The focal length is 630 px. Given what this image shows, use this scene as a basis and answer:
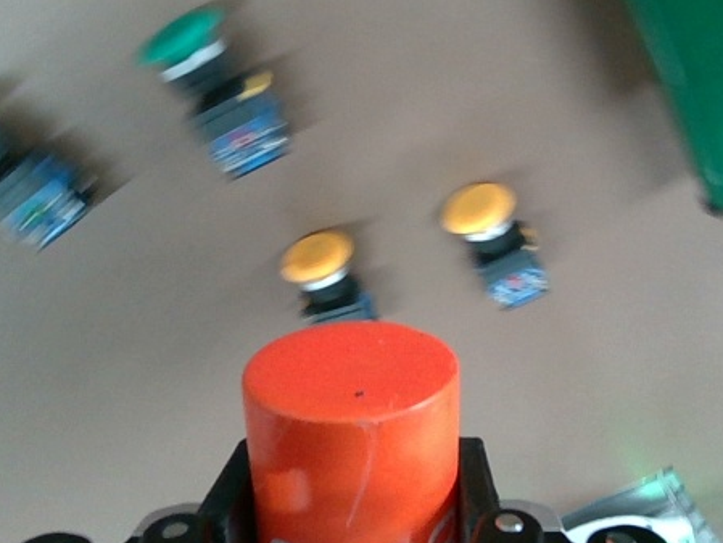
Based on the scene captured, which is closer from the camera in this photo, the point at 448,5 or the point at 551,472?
the point at 448,5

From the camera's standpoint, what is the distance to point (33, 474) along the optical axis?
49.8 cm

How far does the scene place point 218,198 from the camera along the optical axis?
1.209 ft

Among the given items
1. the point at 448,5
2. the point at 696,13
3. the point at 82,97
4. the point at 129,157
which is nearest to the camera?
the point at 696,13

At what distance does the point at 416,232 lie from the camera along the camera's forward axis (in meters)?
0.390

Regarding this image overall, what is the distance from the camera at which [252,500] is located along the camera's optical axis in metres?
0.142

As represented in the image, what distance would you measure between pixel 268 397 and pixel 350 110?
0.245 meters

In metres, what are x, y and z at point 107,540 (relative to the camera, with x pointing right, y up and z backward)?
(-0.215, -0.227, -0.554)

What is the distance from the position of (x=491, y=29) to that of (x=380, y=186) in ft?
0.355

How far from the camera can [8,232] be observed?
0.374 m

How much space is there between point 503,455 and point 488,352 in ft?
0.399

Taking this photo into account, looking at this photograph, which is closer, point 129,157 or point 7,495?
point 129,157

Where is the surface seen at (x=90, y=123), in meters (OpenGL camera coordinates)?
(-0.144, 0.079, -0.338)

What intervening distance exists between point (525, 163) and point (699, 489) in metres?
0.408

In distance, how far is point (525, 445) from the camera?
1.708ft

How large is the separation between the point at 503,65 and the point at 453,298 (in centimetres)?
16.2

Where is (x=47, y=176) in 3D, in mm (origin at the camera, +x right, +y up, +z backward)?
(-163, 50, -332)

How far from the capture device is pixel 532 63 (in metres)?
0.327

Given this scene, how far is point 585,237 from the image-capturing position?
15.72 inches

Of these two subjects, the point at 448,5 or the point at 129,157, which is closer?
the point at 448,5

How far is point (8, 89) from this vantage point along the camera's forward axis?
325 mm

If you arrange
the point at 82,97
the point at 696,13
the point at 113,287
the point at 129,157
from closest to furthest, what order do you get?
the point at 696,13
the point at 82,97
the point at 129,157
the point at 113,287

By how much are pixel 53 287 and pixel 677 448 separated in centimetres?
50.9
